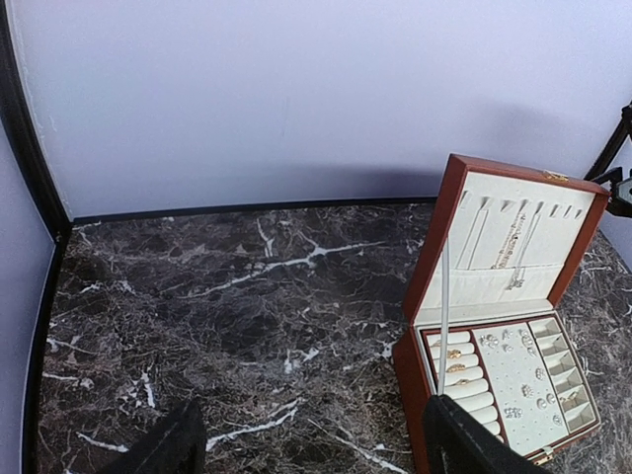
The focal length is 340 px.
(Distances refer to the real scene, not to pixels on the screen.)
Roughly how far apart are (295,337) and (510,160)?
1.764ft

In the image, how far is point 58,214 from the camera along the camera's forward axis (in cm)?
41.8

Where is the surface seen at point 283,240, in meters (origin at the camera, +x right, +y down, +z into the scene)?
(-0.032, 0.003, 0.458)

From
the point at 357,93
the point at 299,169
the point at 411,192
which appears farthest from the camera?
the point at 411,192

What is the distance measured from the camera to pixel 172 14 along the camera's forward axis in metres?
0.293

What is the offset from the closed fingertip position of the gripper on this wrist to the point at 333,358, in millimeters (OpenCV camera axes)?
(25, 76, 260)

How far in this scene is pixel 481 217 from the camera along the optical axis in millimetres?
288

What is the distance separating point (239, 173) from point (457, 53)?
35.9 cm

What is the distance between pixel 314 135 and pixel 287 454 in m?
0.390

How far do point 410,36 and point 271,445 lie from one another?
49.3 cm

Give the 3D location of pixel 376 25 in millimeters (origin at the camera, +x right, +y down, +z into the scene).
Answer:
(84, -261, 353)

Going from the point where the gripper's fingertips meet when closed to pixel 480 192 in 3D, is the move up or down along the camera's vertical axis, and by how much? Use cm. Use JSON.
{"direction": "up", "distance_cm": 9.5}

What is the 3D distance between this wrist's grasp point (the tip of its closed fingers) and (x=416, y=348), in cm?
24.6

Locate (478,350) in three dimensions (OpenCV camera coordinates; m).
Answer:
(0.178, 0.116, 0.310)

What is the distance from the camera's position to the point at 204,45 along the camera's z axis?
0.330 m

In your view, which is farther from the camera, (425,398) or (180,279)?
(180,279)

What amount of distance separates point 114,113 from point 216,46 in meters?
0.152

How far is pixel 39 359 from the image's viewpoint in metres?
0.294

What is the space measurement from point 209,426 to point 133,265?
0.730ft

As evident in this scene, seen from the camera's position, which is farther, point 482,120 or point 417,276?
point 482,120

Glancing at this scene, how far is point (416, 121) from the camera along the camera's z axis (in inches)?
18.54

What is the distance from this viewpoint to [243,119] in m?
0.413

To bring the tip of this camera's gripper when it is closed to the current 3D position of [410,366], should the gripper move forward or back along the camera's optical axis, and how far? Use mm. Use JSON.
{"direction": "forward", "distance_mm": 222}

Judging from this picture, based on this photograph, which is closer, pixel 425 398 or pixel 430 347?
pixel 425 398

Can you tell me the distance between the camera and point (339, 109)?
1.416 ft

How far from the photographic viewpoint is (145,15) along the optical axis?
28.4cm

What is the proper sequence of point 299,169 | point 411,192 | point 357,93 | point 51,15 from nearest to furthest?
point 51,15, point 357,93, point 299,169, point 411,192
